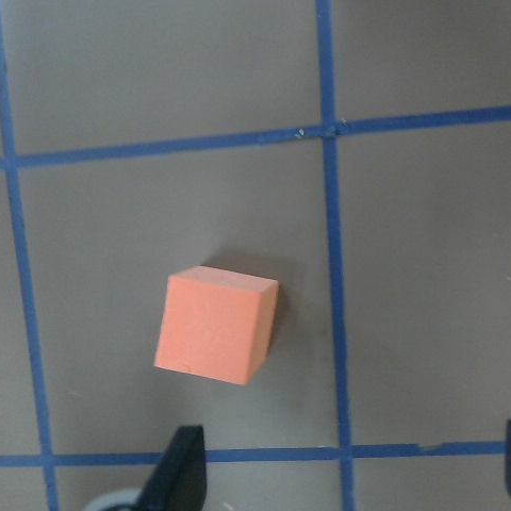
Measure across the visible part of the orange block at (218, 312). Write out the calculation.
Actual span ≈ 7.5 cm
Opposite edges: (206, 376), (226, 270)
Span in the image = √((226 − 206)² + (376 − 270)²) = 108 px
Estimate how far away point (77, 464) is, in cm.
39.5
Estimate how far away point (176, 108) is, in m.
0.36
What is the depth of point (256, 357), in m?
0.33
